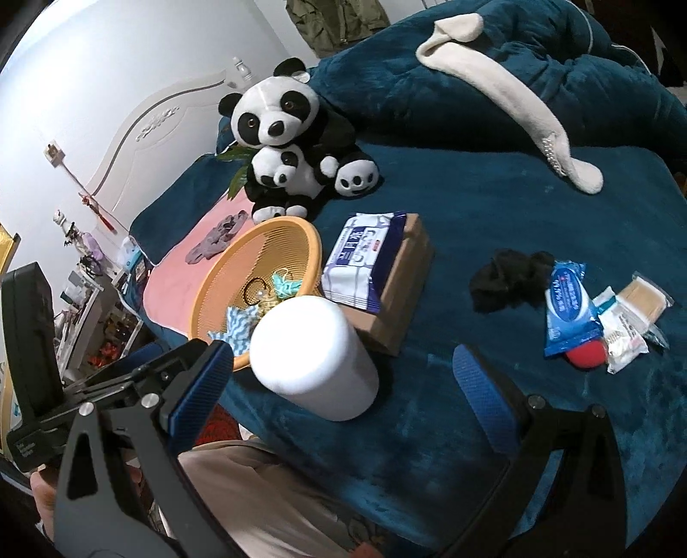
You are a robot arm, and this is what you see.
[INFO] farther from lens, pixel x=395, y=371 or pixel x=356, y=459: Pixel x=395, y=371.
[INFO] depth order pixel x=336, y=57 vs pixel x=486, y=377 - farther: Pixel x=336, y=57.
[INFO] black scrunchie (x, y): x=510, y=279
